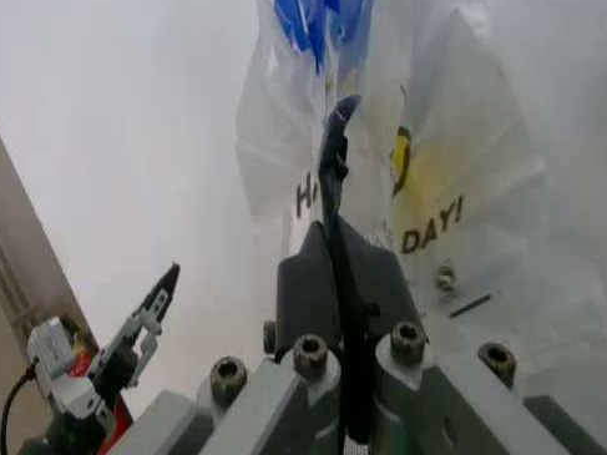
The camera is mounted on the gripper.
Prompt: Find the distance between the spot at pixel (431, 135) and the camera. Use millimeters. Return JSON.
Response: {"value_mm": 516}

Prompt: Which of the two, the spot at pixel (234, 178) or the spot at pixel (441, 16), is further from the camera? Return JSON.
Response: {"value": "spot at pixel (234, 178)"}

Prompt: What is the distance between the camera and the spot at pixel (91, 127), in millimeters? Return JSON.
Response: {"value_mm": 755}

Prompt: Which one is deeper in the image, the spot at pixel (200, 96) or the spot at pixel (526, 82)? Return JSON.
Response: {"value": "spot at pixel (200, 96)"}

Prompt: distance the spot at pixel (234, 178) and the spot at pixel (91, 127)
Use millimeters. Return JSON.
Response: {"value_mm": 316}

